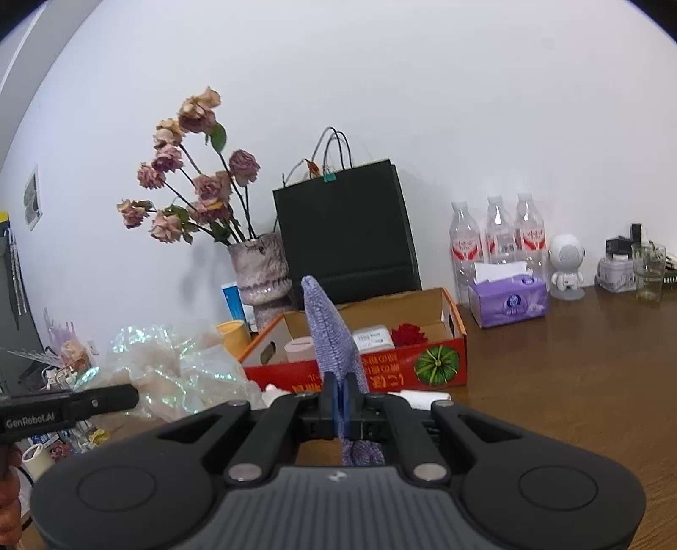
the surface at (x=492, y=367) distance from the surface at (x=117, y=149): 1.299 metres
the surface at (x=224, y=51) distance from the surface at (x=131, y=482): 0.982 metres
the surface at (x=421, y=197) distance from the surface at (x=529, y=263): 0.269 metres
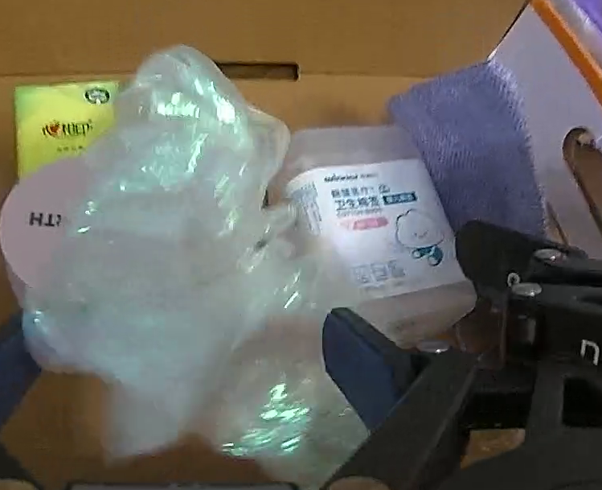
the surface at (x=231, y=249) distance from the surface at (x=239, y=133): 0.035 metres
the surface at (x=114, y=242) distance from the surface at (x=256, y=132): 0.054 metres
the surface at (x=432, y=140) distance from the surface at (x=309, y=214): 0.060 metres
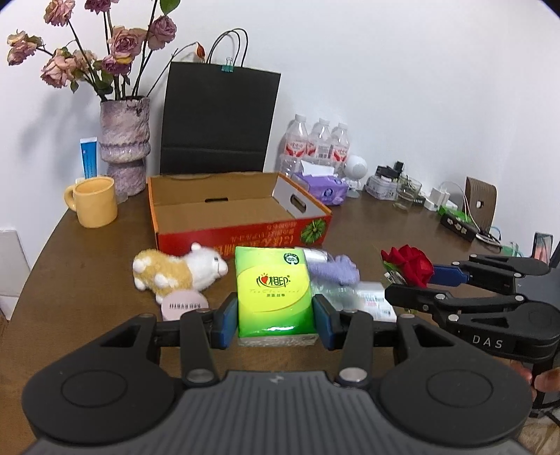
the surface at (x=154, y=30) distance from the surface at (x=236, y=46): 0.261 metres
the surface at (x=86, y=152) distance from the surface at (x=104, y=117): 0.104 metres
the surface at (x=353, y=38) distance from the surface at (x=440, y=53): 0.427 metres
